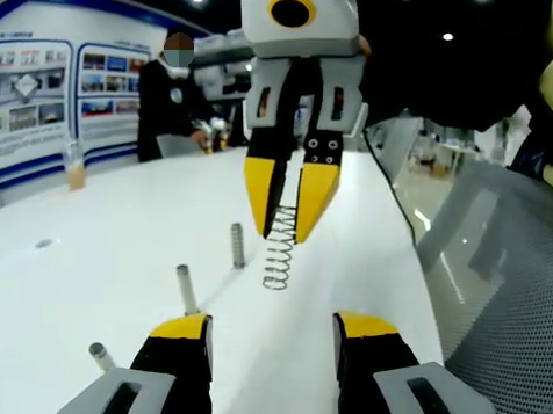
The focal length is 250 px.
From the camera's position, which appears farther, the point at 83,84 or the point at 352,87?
the point at 83,84

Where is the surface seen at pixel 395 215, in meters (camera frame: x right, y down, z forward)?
(0.252, 0.018, 0.479)

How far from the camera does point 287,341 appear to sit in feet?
0.62

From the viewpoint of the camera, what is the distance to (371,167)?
40.00 inches

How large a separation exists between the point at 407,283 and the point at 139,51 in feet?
9.76

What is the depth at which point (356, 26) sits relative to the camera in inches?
4.59

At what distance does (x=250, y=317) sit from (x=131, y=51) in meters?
2.84

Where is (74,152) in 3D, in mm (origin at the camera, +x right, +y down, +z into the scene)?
(-701, -186, 631)

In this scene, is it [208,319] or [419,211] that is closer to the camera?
[208,319]

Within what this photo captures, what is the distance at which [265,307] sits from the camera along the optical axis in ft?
0.76

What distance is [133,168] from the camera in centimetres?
98.6

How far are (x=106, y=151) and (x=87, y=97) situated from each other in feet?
1.87

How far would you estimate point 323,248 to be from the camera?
13.81 inches

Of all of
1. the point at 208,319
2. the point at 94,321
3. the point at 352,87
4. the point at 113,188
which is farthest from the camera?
the point at 113,188

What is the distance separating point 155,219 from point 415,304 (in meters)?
0.45

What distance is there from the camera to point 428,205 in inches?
103.57

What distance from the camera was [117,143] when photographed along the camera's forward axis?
203.8 cm

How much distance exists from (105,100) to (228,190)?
211.7cm

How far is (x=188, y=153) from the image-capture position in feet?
4.71

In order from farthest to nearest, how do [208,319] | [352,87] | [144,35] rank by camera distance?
1. [144,35]
2. [352,87]
3. [208,319]

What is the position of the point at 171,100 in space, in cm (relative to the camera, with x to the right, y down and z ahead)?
(-63.2, -64.4, 129.1)

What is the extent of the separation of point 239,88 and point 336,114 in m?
2.63

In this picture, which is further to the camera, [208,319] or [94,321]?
[94,321]
